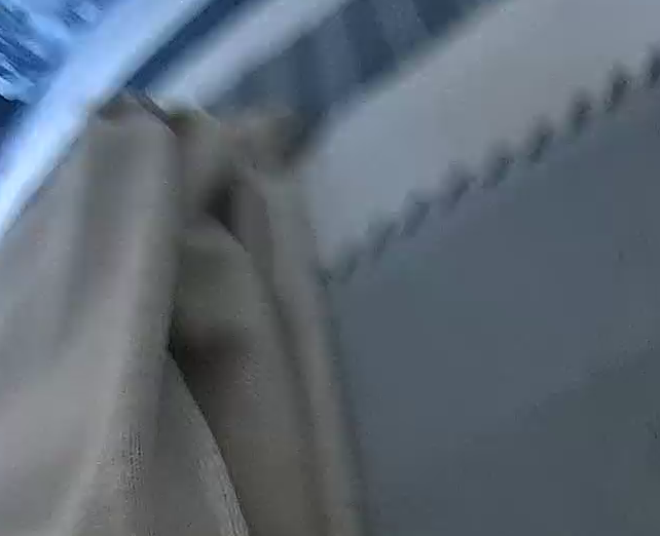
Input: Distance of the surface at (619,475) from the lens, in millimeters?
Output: Around 110 mm
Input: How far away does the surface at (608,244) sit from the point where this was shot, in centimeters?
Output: Around 13.8 cm
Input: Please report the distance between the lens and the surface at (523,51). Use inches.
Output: Around 7.5 in
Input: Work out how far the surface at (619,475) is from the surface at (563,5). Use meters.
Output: Around 0.153 m
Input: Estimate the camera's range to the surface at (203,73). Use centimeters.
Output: Around 36.8 cm
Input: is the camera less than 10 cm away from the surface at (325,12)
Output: No
